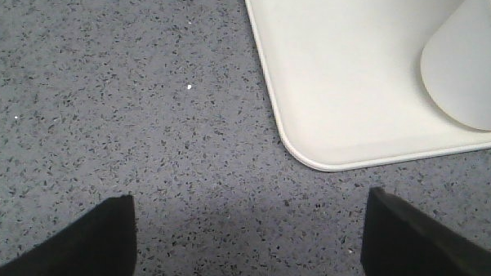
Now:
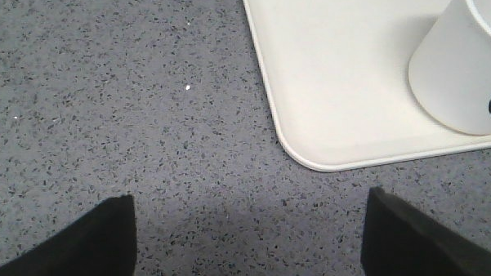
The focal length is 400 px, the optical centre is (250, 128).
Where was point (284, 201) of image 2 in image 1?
[286, 201]
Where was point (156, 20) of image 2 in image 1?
[157, 19]
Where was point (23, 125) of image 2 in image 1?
[23, 125]
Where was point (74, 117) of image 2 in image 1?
[75, 117]
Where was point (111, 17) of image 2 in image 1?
[112, 16]
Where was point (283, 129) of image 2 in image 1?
[286, 129]
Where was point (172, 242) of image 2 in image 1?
[174, 243]
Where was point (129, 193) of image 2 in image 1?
[130, 194]
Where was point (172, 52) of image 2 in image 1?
[174, 51]
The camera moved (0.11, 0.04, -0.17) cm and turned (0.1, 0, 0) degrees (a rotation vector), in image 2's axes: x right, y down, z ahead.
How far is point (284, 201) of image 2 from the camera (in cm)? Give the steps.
Same point in image 1: (286, 201)
Lens distortion: small
Corrected for the turn = (286, 201) rotated by (-0.1, 0, 0) degrees = (286, 202)
Shift in x = 286 − 284 = 2 px, too small to triangulate
Depth by eye ≈ 25.7 cm
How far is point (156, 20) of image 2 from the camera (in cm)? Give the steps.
Same point in image 1: (157, 19)
Lens distortion: small
Corrected for the turn = (157, 19) rotated by (-0.1, 0, 0) degrees = (157, 20)
Shift in x = 157 − 156 = 1 px, too small to triangulate
Depth by eye ≈ 31.5 cm
